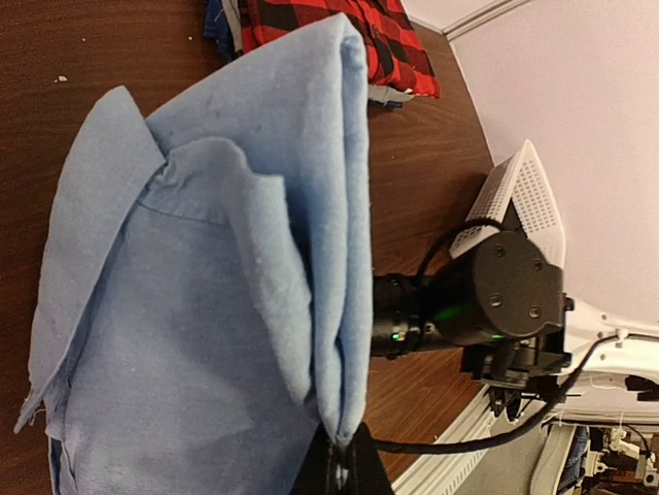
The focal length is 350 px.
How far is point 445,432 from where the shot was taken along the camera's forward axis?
0.460m

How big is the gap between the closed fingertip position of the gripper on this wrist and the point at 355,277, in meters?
0.049

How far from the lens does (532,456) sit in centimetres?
68.2

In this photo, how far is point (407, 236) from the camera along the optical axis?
453 millimetres

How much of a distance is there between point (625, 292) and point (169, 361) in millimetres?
816

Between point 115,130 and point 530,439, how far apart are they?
0.932 m

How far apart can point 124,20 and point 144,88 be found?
0.292 ft

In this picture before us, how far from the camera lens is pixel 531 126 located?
2.108 ft

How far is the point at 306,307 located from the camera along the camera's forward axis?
0.082 meters

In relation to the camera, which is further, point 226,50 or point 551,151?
point 551,151

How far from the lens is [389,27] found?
34.9 cm

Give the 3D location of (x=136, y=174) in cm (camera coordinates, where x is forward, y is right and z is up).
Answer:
(12.9, -8.6, 3.6)

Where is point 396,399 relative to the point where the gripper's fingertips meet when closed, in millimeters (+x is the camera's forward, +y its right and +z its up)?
(310, 72, -123)

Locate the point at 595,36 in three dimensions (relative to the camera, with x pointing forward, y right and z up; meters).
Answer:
(0.471, 0.526, 0.451)

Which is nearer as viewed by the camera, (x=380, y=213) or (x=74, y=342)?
(x=74, y=342)

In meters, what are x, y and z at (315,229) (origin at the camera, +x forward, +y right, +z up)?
(0.082, -0.005, 0.007)

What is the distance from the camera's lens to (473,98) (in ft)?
2.367

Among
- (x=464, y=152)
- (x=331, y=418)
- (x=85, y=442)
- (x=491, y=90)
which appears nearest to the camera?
(x=331, y=418)

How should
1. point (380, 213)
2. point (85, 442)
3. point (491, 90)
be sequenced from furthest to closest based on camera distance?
point (491, 90)
point (380, 213)
point (85, 442)

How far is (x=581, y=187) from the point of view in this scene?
1.963 feet

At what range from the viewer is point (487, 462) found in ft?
1.737

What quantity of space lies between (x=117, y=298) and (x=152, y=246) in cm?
3.0

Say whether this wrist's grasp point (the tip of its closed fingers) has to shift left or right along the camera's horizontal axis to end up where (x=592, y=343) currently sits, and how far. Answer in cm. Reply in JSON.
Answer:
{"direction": "right", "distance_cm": 20.4}

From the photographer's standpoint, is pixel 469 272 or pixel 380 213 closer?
pixel 469 272

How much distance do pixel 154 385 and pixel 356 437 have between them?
10.0 centimetres

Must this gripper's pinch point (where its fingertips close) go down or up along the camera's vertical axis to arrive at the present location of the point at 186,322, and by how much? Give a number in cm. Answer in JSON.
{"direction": "up", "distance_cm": 2.6}

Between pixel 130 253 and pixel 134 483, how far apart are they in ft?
0.366
